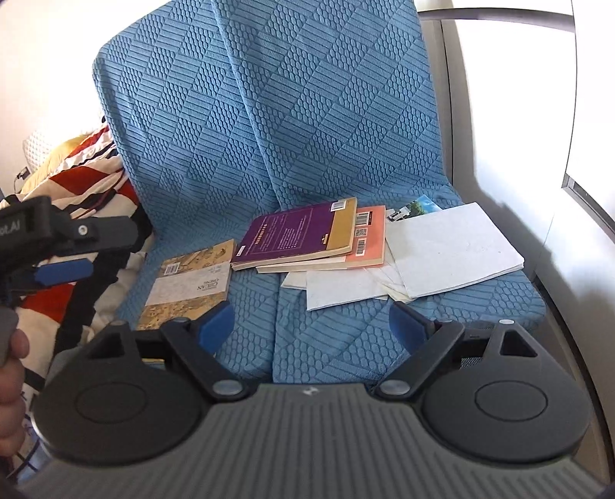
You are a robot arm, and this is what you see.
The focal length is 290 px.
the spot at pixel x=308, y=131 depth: 50.2cm
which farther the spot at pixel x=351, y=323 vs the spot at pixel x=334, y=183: the spot at pixel x=334, y=183
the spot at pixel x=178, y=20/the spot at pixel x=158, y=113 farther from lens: the spot at pixel x=158, y=113
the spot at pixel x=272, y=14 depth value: 37.6cm
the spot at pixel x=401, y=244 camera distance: 43.7cm
